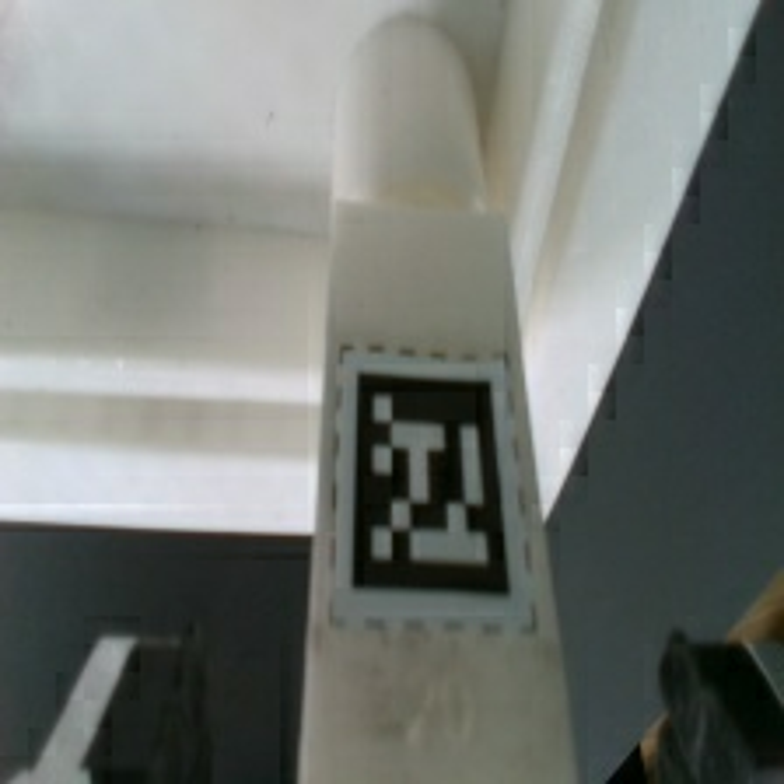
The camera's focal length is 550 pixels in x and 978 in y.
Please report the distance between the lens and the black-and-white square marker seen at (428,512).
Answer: About 0.075 m
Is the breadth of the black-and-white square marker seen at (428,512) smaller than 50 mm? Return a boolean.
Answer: True
